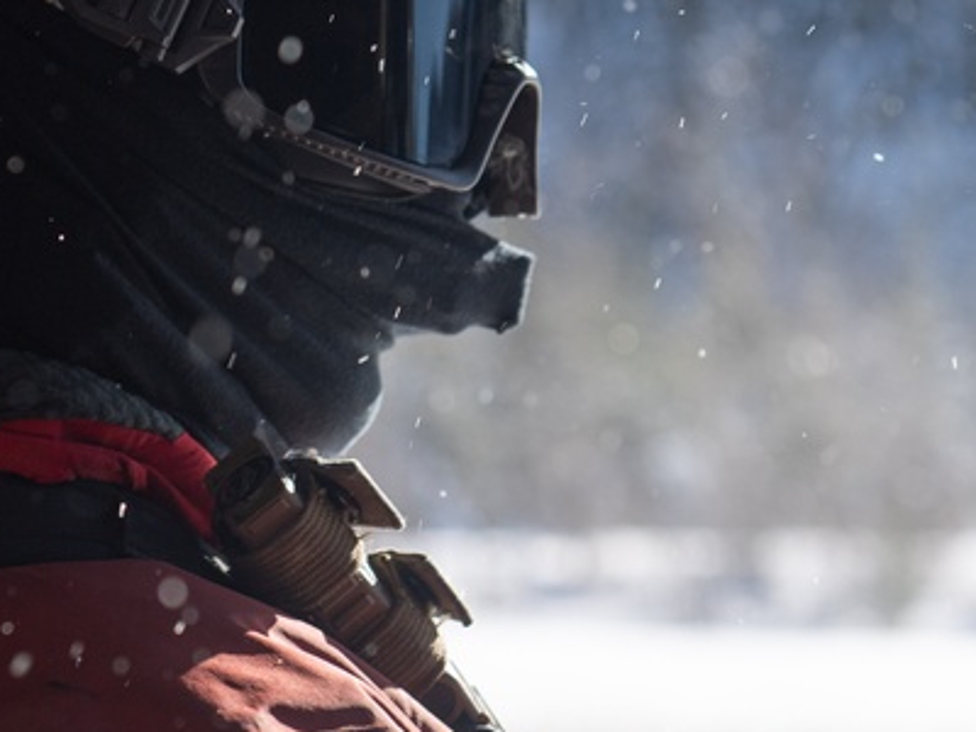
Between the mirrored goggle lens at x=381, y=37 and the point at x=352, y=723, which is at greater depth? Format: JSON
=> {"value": "mirrored goggle lens at x=381, y=37"}
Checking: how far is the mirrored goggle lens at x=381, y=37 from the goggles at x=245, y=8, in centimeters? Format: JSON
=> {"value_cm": 4.8}
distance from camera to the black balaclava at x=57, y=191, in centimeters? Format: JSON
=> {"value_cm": 107.6}
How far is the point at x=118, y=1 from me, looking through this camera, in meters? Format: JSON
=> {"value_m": 1.068}
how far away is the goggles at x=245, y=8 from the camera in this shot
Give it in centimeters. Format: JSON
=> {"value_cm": 109.7}
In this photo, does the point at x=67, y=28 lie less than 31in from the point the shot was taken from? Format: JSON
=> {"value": false}
